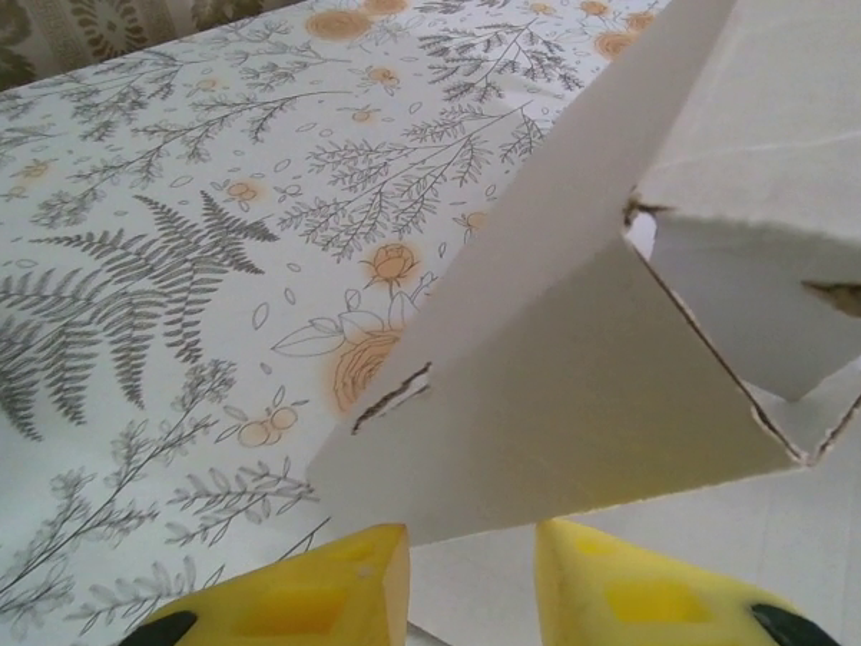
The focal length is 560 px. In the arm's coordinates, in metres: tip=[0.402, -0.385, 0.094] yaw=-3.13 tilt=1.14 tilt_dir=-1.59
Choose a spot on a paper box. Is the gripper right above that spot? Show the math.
Paper box: at (573, 388)
Spot straight below the gripper: (459, 641)
Gap right in the image: about 0.011 m
Gap up in the image: about 0.007 m
Image right, in the arm's axes = (cos(yaw), sin(yaw)) = (cos(-3.13), sin(-3.13)) = (-1.000, -0.012)
Image up, in the arm's axes = (-sin(yaw), cos(yaw)) = (0.012, -1.000)
Move = gap right * image right + gap up * image up = 0.011 * (-1.000, -0.012) + 0.007 * (0.012, -1.000) = (-0.011, -0.007) m
Target = tip + move = (0.402, -0.385) + (-0.011, -0.007) = (0.391, -0.392) m
Length of the move = sqrt((-0.011)^2 + (-0.007)^2) = 0.013 m
Lined up (within 0.02 m)? 0.013 < 0.02, so yes
